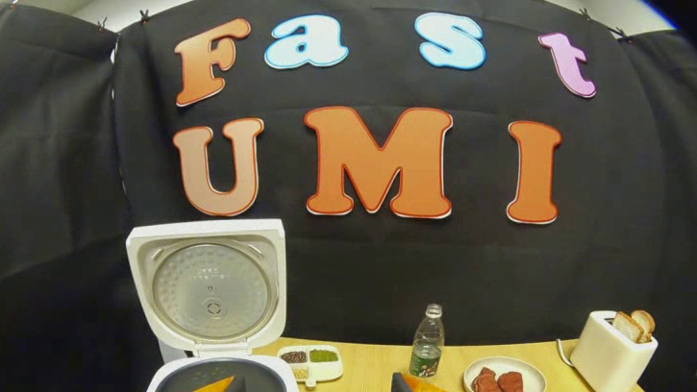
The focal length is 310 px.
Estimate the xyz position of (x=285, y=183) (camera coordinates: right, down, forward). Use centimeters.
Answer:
(-17.0, -4.3, 82.3)

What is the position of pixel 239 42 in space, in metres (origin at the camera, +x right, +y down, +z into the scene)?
(-0.319, -0.585, 0.841)

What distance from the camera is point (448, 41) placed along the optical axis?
71.4cm

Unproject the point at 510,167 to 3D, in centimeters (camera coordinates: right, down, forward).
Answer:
(40.2, -9.9, 69.2)

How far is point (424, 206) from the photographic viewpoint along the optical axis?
74.6cm

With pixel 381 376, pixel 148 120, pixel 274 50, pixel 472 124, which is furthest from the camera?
pixel 148 120

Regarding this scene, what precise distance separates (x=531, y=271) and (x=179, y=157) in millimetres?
1129

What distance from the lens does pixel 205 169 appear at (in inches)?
35.19

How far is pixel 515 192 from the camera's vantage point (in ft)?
2.25

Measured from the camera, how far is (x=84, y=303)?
59.6 cm

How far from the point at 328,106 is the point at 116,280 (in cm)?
90.3

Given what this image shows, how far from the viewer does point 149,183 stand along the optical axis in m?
0.96

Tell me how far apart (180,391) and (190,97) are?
954 mm

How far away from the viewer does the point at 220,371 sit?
0.42m

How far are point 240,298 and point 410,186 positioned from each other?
19.54 inches

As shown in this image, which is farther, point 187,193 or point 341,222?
point 187,193

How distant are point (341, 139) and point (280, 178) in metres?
0.20

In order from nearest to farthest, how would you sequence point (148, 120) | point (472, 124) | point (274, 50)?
point (472, 124) < point (274, 50) < point (148, 120)

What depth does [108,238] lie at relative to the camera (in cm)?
76.8

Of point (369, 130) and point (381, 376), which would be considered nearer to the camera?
point (381, 376)

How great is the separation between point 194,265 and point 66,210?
0.60 m

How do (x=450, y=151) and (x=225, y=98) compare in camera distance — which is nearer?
(x=450, y=151)

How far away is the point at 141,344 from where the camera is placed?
2.690 feet
